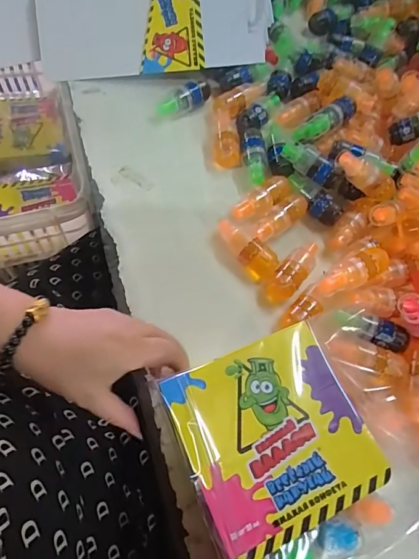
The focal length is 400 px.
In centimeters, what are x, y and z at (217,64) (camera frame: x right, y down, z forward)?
(1.0, -28.9, 54.4)

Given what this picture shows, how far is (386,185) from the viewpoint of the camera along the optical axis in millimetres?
463

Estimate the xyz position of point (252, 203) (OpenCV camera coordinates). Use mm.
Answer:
(49, -87, 466)

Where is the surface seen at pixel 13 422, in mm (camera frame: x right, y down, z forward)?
(-141, 103, 291)

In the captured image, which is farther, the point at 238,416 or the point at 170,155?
the point at 170,155

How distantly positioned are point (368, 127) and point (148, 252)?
1.105ft

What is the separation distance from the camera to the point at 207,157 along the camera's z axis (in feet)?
1.638

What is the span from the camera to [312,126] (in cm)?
50.0

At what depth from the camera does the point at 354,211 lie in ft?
1.541

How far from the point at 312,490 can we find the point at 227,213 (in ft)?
0.959

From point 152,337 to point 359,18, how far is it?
580 mm

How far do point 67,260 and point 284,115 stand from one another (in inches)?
13.56

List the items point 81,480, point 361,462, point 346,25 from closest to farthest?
point 361,462, point 81,480, point 346,25

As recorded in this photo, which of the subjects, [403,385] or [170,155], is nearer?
[403,385]

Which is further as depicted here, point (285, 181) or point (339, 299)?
point (285, 181)

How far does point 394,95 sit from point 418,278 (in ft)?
0.913

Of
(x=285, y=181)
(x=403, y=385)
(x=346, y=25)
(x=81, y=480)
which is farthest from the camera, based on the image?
(x=346, y=25)

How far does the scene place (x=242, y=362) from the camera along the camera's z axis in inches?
12.52

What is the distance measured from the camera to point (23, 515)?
0.797 ft

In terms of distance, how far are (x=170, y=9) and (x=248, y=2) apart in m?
0.103

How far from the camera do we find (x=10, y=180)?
0.679 m

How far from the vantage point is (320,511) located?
27.5cm

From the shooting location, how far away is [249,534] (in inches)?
10.43
